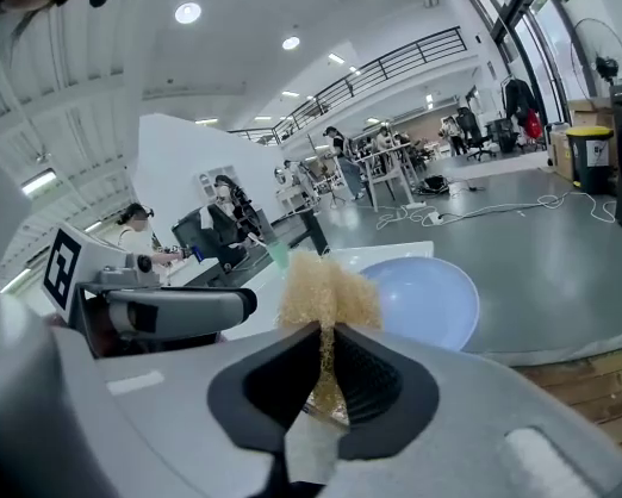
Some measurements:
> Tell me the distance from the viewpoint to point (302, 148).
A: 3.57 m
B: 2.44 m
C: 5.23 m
C
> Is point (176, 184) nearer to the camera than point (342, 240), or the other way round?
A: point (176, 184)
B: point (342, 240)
B
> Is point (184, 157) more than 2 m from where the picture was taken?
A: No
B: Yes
B
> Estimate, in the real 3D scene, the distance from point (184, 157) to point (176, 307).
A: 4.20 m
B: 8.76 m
A
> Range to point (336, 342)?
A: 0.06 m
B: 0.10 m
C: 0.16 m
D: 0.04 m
B
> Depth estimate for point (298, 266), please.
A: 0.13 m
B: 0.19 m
A
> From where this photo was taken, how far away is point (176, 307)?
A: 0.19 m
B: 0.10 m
B
